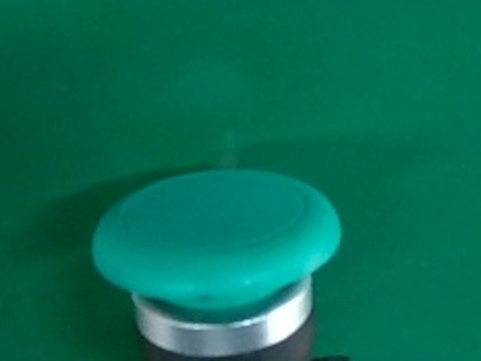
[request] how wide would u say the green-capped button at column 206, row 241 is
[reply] 3.8 cm.
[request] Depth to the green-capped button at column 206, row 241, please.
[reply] 12.3 cm.
